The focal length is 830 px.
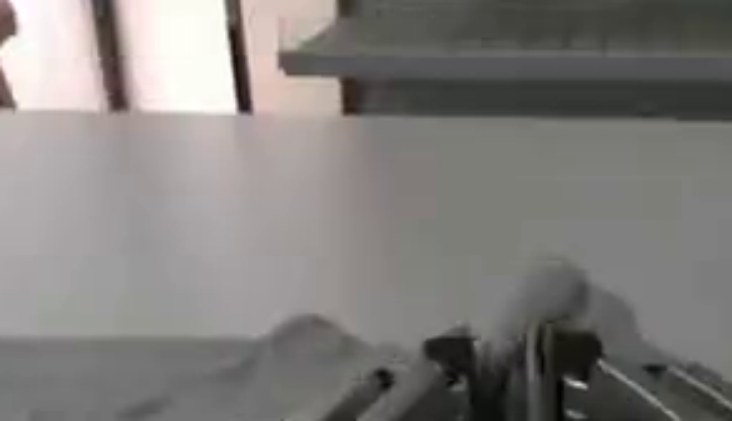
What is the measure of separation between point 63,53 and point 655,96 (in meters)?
1.457

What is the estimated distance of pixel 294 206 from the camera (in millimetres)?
516

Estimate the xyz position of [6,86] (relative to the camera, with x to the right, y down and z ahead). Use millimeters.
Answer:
(-728, -257, 1815)

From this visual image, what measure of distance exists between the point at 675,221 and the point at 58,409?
31.4 cm

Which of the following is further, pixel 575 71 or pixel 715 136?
pixel 575 71

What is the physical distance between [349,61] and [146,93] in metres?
0.993

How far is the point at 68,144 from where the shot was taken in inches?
26.93

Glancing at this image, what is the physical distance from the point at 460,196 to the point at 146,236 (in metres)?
0.183

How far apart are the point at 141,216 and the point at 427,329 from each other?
0.756 ft

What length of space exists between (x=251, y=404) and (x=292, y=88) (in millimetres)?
1614

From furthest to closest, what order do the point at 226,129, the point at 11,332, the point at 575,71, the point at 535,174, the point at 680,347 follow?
the point at 575,71 → the point at 226,129 → the point at 535,174 → the point at 11,332 → the point at 680,347

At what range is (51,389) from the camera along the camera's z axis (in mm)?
346

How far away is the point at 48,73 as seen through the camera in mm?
2192

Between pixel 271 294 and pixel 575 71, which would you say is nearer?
pixel 271 294

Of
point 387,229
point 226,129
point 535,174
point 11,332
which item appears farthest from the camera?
point 226,129

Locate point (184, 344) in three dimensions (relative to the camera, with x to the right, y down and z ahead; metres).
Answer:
(-0.075, 0.056, 0.369)

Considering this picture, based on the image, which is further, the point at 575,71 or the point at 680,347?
the point at 575,71

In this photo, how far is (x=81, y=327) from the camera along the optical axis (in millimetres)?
400

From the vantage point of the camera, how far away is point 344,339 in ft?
1.157

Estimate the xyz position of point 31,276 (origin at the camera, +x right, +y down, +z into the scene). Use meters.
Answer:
(-0.169, 0.033, 0.457)

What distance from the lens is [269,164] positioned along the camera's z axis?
0.599 m

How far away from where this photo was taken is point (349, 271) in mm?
426

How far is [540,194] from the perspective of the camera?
49.9 centimetres
